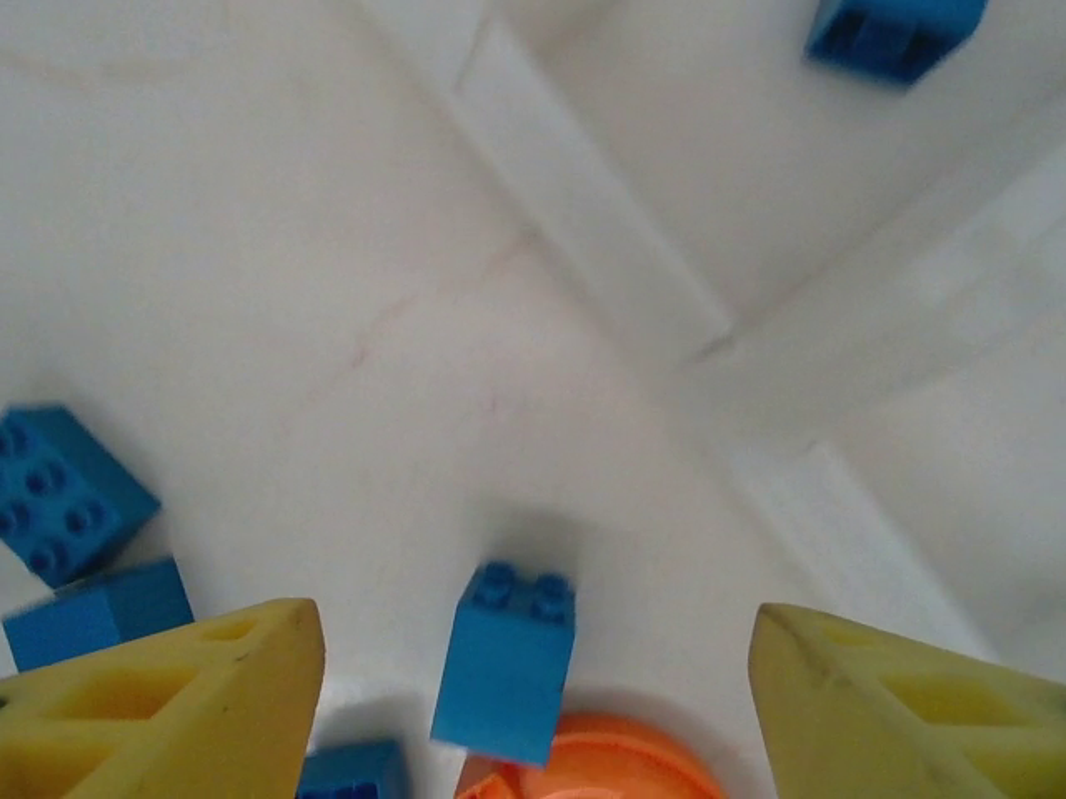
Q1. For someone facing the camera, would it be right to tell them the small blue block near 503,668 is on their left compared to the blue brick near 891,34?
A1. No

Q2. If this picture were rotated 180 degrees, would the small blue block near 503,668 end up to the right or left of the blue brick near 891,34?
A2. Right

